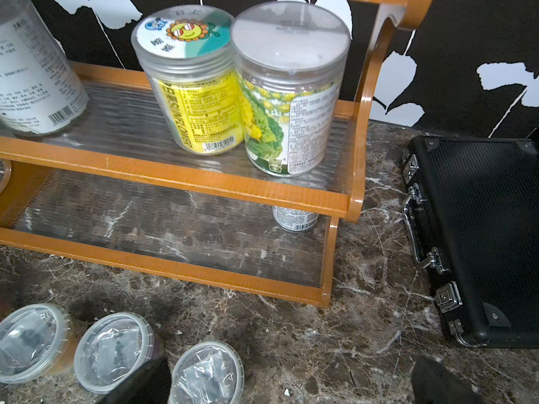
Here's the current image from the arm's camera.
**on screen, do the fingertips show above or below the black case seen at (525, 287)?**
The fingertips appear below the black case seen at (525, 287) in the image.

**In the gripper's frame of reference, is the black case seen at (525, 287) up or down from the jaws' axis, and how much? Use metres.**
The up/down offset of the black case seen at (525, 287) from the tool axis, in gripper coordinates, is 0.106 m down.

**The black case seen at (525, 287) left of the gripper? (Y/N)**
N.

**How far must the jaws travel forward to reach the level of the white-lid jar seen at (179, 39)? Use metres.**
Roughly 0.166 m.

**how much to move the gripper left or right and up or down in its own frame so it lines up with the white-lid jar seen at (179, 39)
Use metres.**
The alignment correction needed for the white-lid jar seen at (179, 39) in the gripper's frame is 0.084 m to the left and 0.120 m up.

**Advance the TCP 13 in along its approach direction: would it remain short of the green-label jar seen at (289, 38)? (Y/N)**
N.

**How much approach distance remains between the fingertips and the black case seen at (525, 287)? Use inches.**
The black case seen at (525, 287) is 6.9 in ahead.

